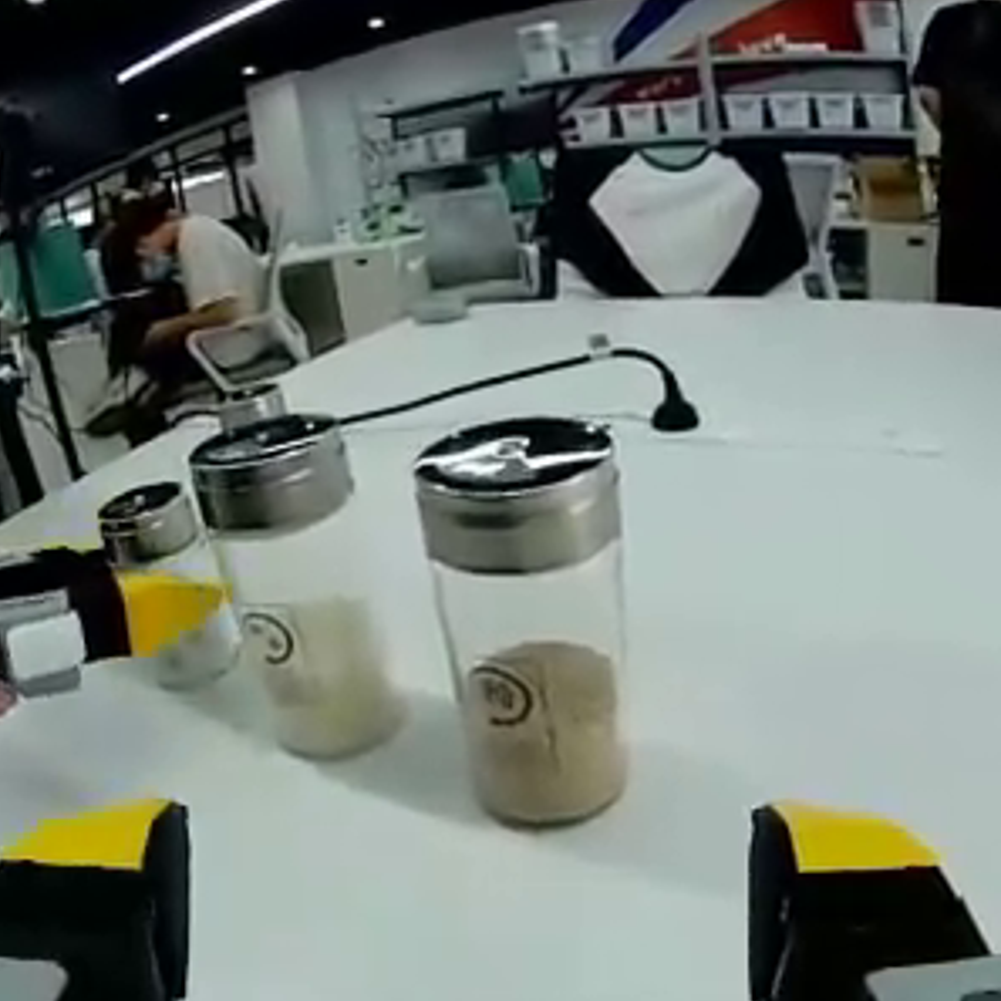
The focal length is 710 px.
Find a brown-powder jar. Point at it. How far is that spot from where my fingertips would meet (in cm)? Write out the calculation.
Where the fingertips would meet: pixel (526, 784), depth ≈ 12.8 cm
Brown-powder jar: pixel (527, 621), depth ≈ 17.8 cm
Ahead = object depth − fingertip depth = 17.8 − 12.8 = 5.0 cm
Right of the fingertips ≈ 0.4 cm
Down from the fingertips ≈ -2.3 cm
Distance = √(ahead² + right² + down²) = √(5.0² + 0.4² + (-2.3)²) = 5.5 cm
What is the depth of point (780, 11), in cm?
377.4
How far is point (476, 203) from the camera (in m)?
3.272
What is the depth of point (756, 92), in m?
3.961
